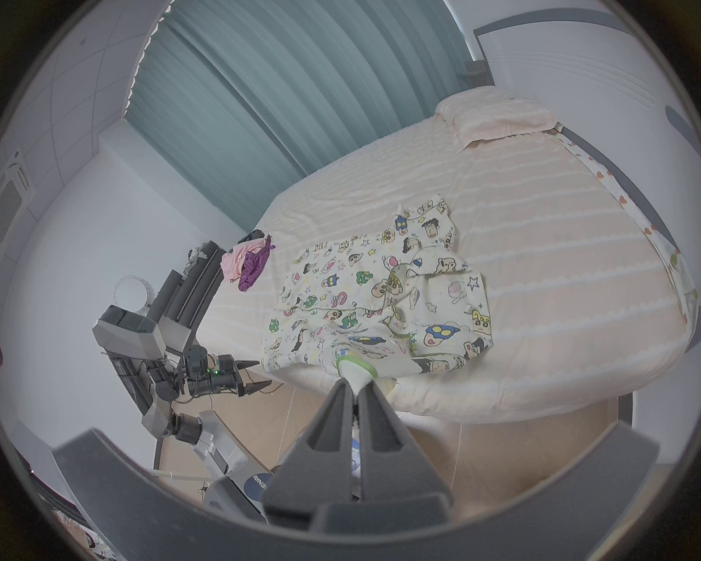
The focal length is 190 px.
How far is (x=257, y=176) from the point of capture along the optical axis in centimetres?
186.6

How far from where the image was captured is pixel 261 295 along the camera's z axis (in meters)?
0.727

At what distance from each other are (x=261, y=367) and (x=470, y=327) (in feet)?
1.906

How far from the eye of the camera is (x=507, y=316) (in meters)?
0.250

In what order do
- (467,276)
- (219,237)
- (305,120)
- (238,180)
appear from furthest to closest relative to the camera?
(219,237) → (238,180) → (305,120) → (467,276)

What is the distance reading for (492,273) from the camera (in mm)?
298

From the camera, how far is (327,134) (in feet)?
4.617

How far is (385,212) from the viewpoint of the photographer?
0.576 metres

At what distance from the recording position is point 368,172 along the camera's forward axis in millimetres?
842

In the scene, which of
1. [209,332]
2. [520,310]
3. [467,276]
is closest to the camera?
[520,310]

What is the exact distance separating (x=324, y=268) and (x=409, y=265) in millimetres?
288

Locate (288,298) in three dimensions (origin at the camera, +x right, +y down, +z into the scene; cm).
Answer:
(-19.4, 5.8, 58.6)

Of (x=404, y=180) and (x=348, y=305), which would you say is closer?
(x=348, y=305)

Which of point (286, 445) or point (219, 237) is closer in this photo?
point (286, 445)

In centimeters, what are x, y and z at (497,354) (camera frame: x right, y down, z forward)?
(22.6, 11.3, 23.3)

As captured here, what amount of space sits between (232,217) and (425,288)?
302.4 centimetres

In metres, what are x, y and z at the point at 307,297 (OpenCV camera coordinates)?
(-0.124, 0.050, 0.546)

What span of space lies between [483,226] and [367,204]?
410 millimetres

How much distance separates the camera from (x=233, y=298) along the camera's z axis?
0.896 metres

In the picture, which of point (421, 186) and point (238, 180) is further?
point (238, 180)

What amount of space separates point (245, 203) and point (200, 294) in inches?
53.35

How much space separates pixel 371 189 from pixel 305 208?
0.468 metres

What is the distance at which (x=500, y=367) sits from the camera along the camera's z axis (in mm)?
222
